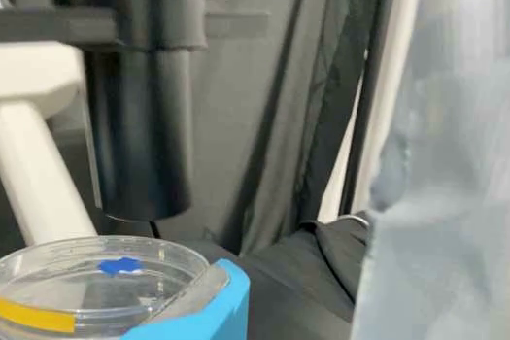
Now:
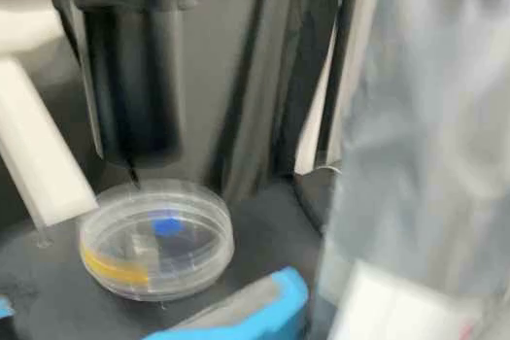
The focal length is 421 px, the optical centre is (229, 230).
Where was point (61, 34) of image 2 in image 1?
[82, 79]
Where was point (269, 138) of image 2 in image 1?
[292, 185]
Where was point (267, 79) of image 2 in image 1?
[291, 128]
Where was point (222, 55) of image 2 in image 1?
[247, 104]
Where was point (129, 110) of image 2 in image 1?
[130, 156]
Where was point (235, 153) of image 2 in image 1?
[257, 199]
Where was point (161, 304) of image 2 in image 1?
out of view
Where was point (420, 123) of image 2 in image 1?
[486, 193]
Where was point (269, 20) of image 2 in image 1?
[295, 72]
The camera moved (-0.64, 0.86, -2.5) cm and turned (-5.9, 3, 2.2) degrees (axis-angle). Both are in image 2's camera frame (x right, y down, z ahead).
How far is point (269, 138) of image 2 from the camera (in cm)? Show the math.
Match in image 1: (292, 185)
Lens distortion: small
Without the rotation = (292, 185) rotated by (5.9, -3, -2.2) degrees = (268, 139)
Parallax in x = 268 - 269 = -1 px, too small to triangulate
Estimated depth ≈ 108.3 cm
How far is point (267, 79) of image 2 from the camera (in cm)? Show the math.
Match in image 1: (291, 128)
Lens distortion: small
Without the rotation = (291, 128) rotated by (5.9, -3, -2.2) degrees = (265, 80)
Parallax in x = 265 - 267 = -2 px, too small to triangulate
Estimated depth ≈ 98.0 cm
